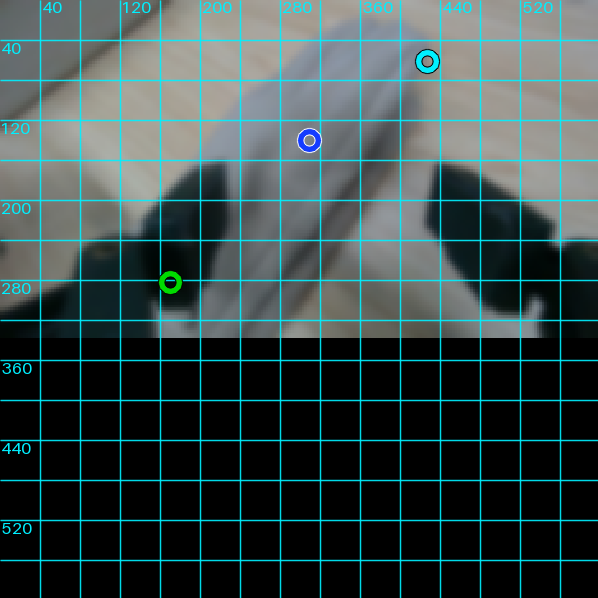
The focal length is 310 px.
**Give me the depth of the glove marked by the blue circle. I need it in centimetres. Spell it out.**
Fourteen centimetres.

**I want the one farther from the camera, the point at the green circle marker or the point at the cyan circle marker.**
The point at the cyan circle marker.

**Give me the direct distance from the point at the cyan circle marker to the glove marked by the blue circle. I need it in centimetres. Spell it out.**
Eleven centimetres.

